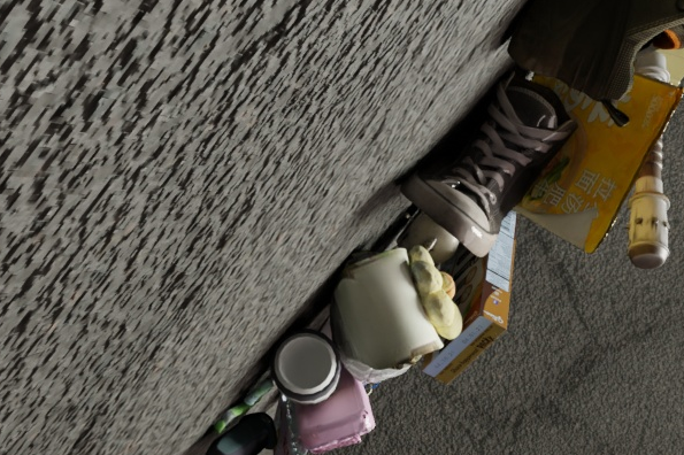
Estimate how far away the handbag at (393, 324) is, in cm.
101.6
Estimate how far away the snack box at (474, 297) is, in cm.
108.3
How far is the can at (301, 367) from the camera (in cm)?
100.9
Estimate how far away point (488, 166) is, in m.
0.851
